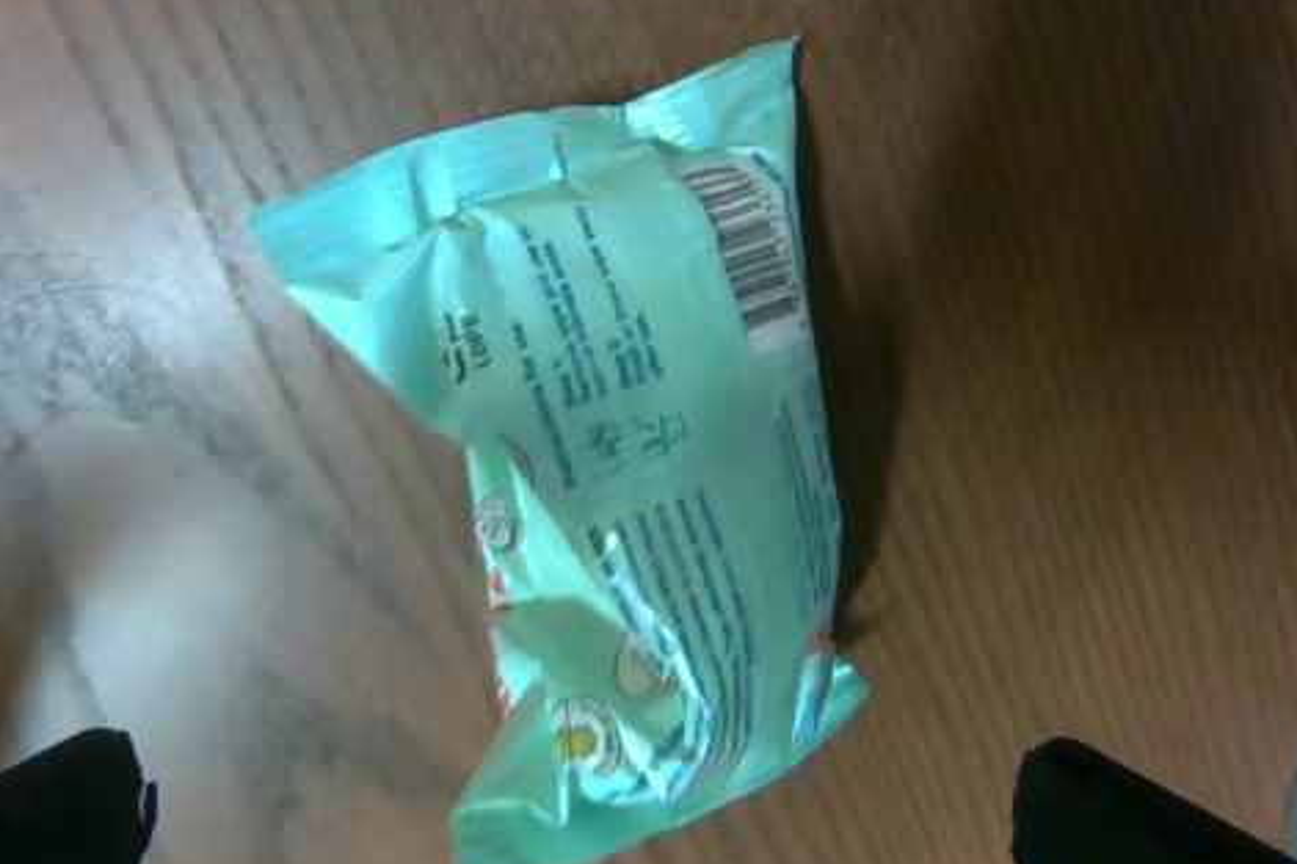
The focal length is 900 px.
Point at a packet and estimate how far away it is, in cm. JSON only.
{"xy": [545, 260], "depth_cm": 11.6}
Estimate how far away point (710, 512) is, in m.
0.120
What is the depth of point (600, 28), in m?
0.142
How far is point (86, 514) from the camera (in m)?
0.164
